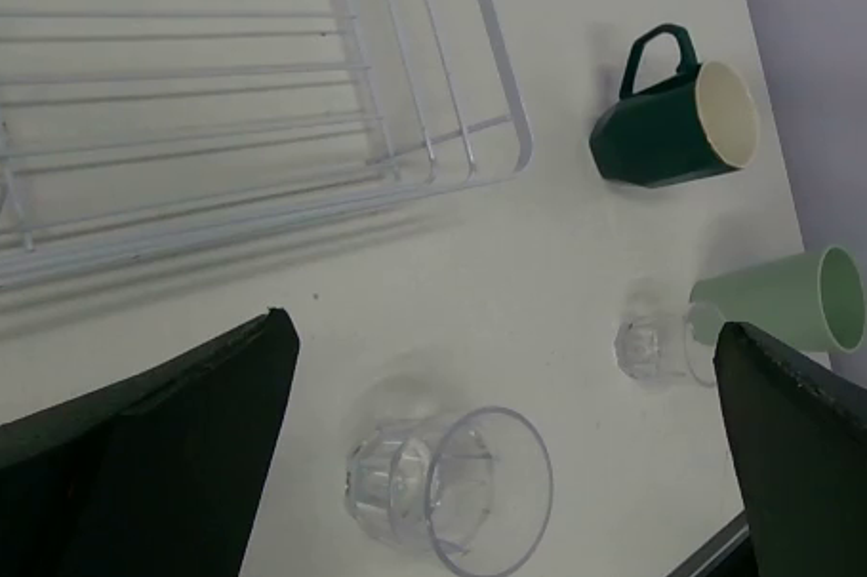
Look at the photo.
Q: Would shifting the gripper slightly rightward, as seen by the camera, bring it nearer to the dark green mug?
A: yes
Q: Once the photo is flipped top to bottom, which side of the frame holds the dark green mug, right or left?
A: right
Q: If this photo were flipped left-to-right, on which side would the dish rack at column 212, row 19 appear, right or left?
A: right
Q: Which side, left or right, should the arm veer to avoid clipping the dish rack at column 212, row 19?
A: right
